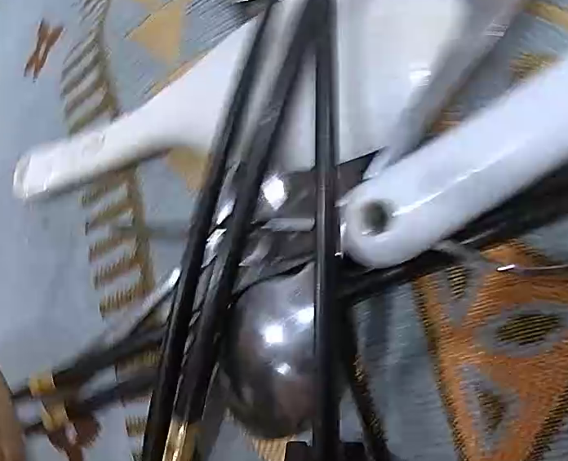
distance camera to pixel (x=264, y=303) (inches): 5
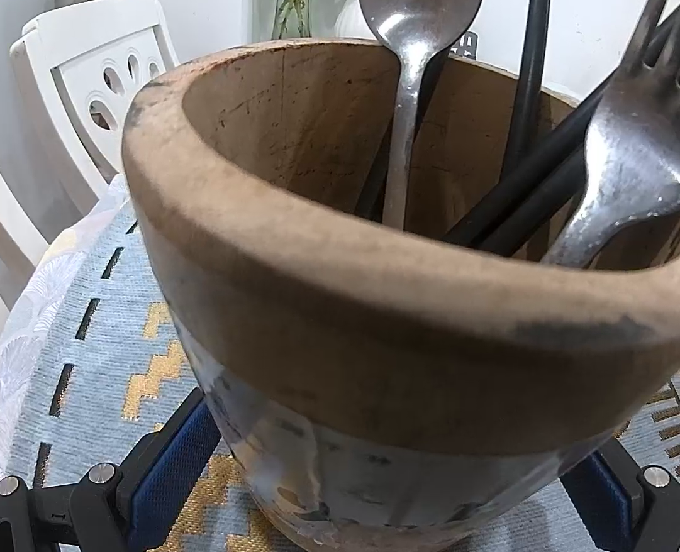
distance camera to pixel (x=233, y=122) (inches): 3
